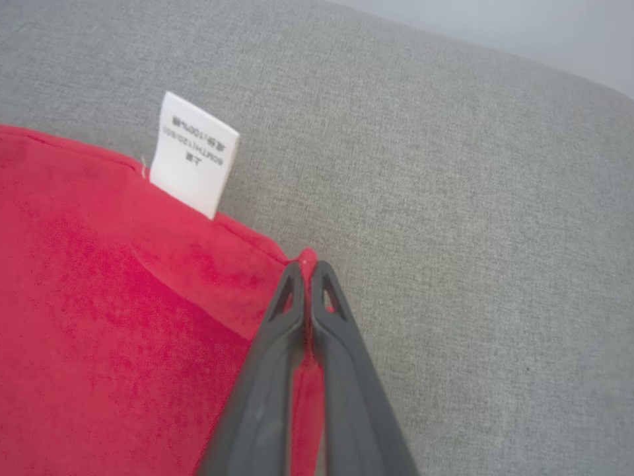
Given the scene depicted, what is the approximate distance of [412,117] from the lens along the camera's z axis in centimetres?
20.2

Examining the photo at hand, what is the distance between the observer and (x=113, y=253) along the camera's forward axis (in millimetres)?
145

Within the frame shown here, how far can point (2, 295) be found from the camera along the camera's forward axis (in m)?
0.132

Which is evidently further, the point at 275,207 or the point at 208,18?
the point at 208,18

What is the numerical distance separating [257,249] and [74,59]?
0.157 m

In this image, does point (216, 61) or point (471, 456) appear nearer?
point (471, 456)

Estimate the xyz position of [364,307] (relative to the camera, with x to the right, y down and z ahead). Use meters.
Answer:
(0.022, 0.033, 0.151)

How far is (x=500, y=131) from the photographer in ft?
0.693

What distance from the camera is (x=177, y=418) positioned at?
125 mm

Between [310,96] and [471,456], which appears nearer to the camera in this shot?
[471,456]

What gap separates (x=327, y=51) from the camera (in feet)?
0.709

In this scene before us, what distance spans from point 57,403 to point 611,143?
0.362m

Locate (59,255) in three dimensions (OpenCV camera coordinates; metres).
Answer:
(-0.115, 0.008, 0.141)

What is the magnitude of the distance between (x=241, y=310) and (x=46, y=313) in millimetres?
82

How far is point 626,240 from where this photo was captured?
0.646 ft

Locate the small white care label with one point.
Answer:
(195, 156)

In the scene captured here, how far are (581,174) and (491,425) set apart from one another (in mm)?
173

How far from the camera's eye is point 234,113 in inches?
7.15
